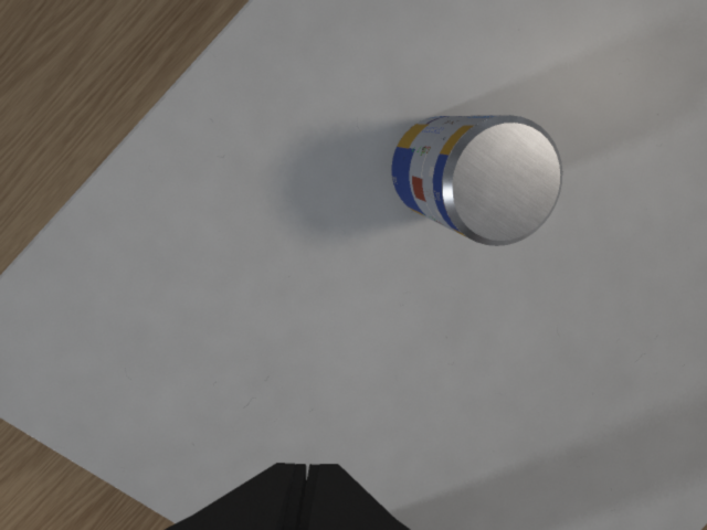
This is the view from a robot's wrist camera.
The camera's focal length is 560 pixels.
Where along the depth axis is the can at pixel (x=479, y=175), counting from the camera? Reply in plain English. As far as I can tell, the can at pixel (x=479, y=175) is 308 mm from the camera.
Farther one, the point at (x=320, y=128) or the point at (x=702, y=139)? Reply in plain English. Ranking the point at (x=320, y=128) and the point at (x=702, y=139) by depth, the farther comes out as the point at (x=702, y=139).
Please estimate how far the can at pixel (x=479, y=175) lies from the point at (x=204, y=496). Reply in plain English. distance from the can at pixel (x=479, y=175) to the point at (x=204, y=496) is roughly 329 mm
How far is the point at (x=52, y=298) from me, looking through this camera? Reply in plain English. The scene depth at the point at (x=52, y=298) is 381 mm.
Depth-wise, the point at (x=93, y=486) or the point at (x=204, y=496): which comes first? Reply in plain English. Checking the point at (x=93, y=486) against the point at (x=204, y=496), the one with less depth is the point at (x=204, y=496).
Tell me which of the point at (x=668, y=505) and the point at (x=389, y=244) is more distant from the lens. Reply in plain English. Comparing the point at (x=389, y=244) and the point at (x=668, y=505), the more distant object is the point at (x=668, y=505).
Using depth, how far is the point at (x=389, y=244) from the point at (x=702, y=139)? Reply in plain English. The point at (x=702, y=139) lies at a distance from the point at (x=389, y=244) of about 278 mm.
